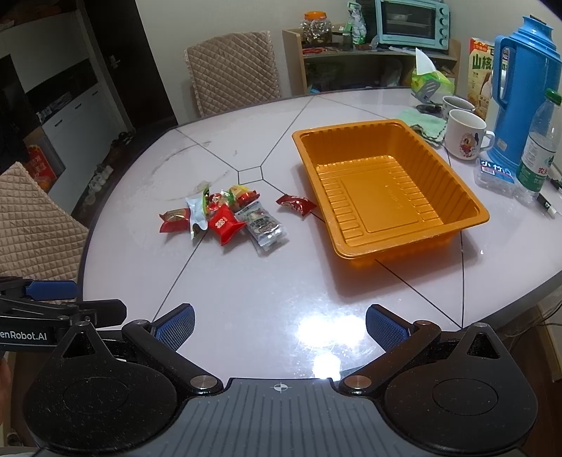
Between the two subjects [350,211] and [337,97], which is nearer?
[350,211]

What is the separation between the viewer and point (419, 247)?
0.994ft

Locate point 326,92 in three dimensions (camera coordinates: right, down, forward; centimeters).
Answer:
(14.1, -46.2, 70.8)

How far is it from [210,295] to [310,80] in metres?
1.401

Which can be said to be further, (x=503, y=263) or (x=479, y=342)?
(x=503, y=263)

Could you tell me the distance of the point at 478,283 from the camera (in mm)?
272

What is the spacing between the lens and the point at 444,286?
282 mm

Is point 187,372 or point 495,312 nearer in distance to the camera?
point 187,372

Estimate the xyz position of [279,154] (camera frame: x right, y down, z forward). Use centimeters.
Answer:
(-0.2, -17.9, 51.0)

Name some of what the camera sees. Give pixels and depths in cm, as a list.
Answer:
- table (267, 295): 31.9 cm

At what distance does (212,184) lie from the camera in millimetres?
481

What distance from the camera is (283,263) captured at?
0.346m

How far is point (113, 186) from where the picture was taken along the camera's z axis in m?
0.565

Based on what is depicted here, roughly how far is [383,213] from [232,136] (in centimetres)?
41.2

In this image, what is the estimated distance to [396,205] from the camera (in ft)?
1.227

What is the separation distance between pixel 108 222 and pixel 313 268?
1.445 ft

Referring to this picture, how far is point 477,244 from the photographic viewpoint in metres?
0.307

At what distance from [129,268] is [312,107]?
0.589 m
